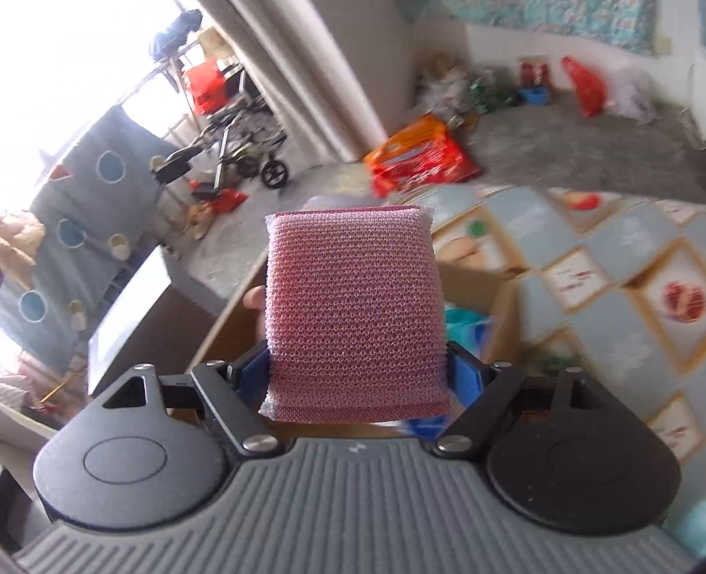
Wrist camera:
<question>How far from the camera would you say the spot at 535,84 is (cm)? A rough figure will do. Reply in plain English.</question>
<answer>The spot at 535,84 is at a depth of 136 cm.</answer>
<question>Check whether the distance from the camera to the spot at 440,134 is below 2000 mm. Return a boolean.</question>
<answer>True</answer>
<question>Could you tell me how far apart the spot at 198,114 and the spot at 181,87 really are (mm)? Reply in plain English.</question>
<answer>The direct distance between the spot at 198,114 and the spot at 181,87 works out to 285 mm.</answer>
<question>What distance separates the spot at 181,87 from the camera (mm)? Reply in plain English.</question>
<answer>The camera is separated from the spot at 181,87 by 1883 mm.</answer>
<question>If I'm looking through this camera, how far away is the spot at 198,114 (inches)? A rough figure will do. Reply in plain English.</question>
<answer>Looking through the camera, the spot at 198,114 is about 78 in away.</answer>
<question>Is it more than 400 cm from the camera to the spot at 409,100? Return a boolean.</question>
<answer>False</answer>
